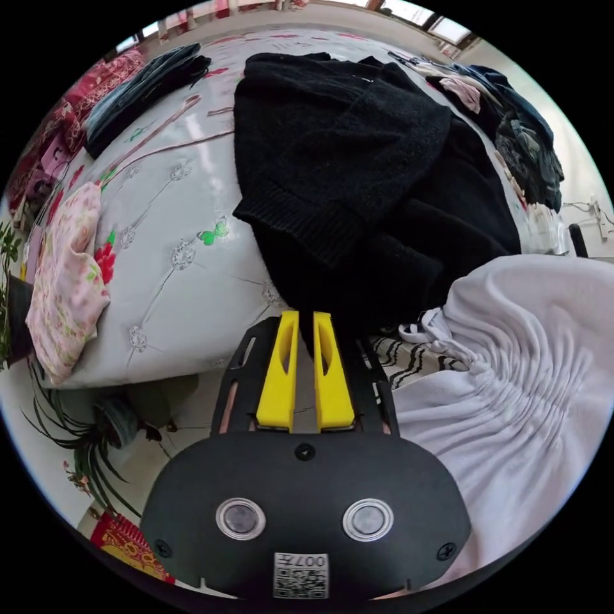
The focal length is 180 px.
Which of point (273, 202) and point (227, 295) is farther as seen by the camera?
point (227, 295)

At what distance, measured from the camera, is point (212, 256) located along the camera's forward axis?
237mm

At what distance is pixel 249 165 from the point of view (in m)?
0.23

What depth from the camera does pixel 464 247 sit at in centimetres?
22.1

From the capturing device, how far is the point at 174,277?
9.00 inches

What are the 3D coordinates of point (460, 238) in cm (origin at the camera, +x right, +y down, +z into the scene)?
(24.6, -12.0, 21.7)

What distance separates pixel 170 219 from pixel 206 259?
0.12 meters

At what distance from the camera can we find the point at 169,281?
0.746 ft

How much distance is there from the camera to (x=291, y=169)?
21.5 centimetres

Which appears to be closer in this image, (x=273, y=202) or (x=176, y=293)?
(x=273, y=202)

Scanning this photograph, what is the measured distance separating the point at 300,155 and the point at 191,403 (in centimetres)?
172.3

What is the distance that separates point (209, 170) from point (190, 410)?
1.69 m

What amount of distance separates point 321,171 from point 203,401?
1.63 metres

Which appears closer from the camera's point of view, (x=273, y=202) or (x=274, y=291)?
(x=273, y=202)

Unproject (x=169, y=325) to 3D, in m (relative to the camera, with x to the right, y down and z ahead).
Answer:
(-0.219, 0.020, 0.229)

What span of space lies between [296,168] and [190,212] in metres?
0.18

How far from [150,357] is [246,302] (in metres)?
0.21

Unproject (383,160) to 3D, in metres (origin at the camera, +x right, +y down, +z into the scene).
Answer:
(0.122, -0.251, 0.219)

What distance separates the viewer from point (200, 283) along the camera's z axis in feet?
0.77

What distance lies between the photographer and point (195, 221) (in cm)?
23.5

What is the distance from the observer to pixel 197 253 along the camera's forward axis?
0.768ft
